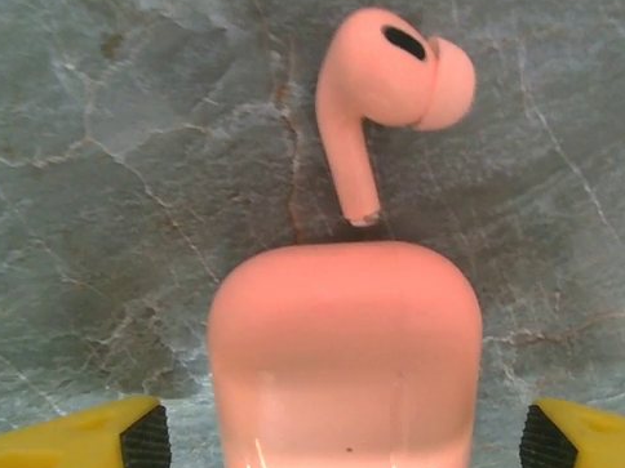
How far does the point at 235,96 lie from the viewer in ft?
0.267

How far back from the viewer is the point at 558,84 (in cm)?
7.9

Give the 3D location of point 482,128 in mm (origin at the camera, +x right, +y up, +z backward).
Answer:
(28, 18, -82)

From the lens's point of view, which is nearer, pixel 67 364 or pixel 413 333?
pixel 413 333

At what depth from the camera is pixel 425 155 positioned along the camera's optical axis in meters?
0.084

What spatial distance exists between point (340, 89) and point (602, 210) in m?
0.053

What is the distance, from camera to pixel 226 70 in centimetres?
8.0

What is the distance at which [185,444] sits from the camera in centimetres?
10.7

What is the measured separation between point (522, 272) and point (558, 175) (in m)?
0.019

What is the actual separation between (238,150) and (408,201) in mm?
30

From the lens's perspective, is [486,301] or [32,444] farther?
[486,301]

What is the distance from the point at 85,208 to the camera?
0.089 metres

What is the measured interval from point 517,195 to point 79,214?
7.6 centimetres

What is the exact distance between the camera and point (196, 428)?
10.6 centimetres

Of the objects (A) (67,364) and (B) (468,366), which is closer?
(B) (468,366)

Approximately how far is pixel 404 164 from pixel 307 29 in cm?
2.7

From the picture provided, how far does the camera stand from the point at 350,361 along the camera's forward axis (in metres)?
0.075

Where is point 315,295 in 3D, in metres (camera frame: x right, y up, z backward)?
(0.001, -0.009, -0.075)

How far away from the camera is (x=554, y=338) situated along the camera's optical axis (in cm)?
9.7

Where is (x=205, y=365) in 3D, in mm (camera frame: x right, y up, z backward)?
(-21, -26, -100)

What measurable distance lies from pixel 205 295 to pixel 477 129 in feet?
0.185
